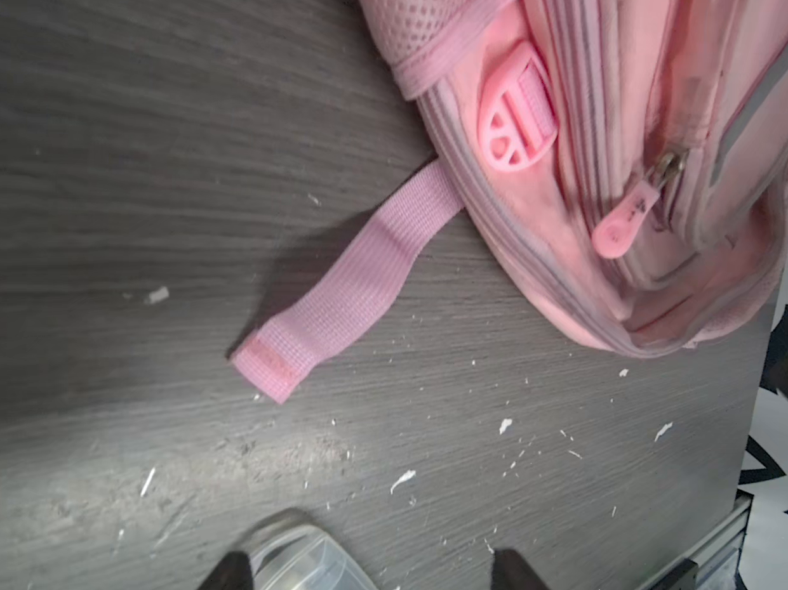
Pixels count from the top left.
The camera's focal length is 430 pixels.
The correct sideways move for the gripper to avoid the plastic buckle seen at 519,128 is to the left.
In the image, the bag seen at 616,96 is, relative to the pink webbing strap seen at 312,332, on the right.
Vertical direction of the pink webbing strap seen at 312,332 from the plastic buckle seen at 519,128 in the frame: down
the on-screen vertical direction for getting the bag seen at 616,96 to the pink webbing strap seen at 312,332 is down
